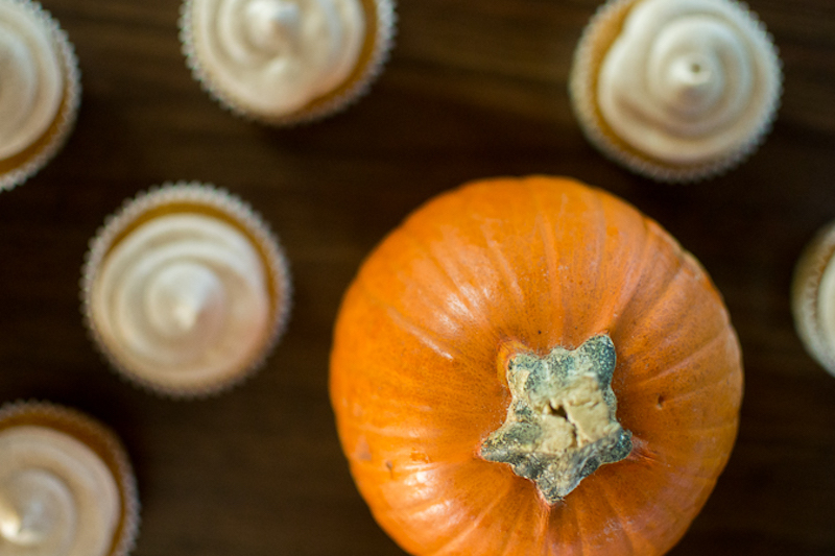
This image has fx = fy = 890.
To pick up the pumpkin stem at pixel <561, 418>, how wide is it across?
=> Around 3.9 cm, I'd say.
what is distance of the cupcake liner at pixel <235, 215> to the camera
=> I'd estimate 31.0 cm.
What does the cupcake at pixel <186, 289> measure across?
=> I'd estimate 6.8 cm.
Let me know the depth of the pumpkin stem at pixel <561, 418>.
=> The depth is 21.5 cm.
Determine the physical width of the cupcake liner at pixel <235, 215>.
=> The cupcake liner at pixel <235, 215>: about 7.3 cm.
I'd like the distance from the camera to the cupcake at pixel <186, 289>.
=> Around 27.9 cm.
